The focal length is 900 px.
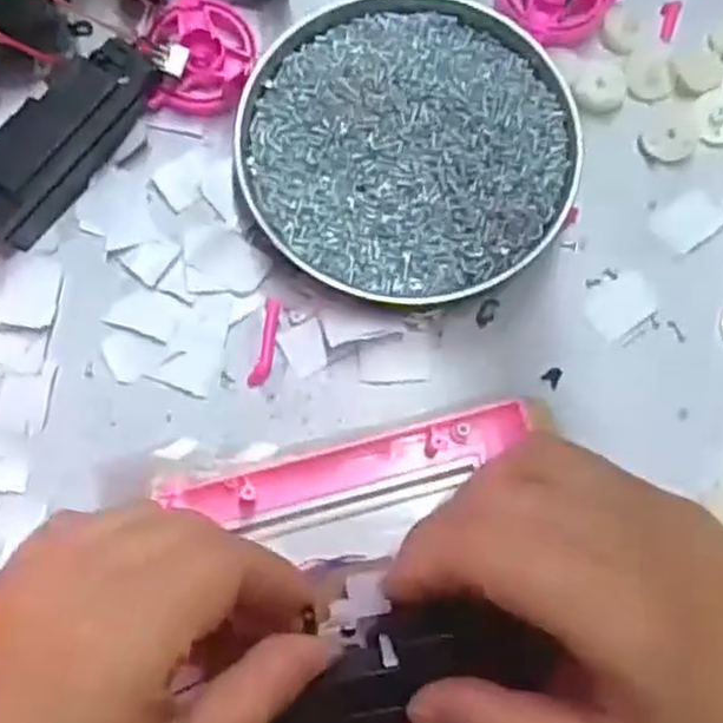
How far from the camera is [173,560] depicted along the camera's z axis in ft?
0.76

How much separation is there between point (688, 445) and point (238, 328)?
0.18m

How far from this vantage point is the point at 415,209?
362mm

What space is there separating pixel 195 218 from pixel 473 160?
11.7 centimetres

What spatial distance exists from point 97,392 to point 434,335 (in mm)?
137

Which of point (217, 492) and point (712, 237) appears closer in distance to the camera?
point (217, 492)

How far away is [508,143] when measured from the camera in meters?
0.36

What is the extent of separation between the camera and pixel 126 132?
371 mm

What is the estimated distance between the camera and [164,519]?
24.9 cm

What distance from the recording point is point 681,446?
359mm

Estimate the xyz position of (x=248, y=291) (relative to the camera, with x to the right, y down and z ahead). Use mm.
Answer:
(-46, -29, 368)

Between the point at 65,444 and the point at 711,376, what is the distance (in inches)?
10.19

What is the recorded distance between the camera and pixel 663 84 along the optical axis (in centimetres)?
39.4

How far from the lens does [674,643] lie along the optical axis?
8.58 inches

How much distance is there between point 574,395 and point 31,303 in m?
0.22

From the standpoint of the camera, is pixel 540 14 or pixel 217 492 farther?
pixel 540 14

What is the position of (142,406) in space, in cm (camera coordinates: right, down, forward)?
(-8.7, 1.8, 35.7)

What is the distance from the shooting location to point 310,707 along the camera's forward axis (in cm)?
31.3

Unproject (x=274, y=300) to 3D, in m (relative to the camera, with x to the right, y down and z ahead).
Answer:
(-0.036, -0.025, 0.367)
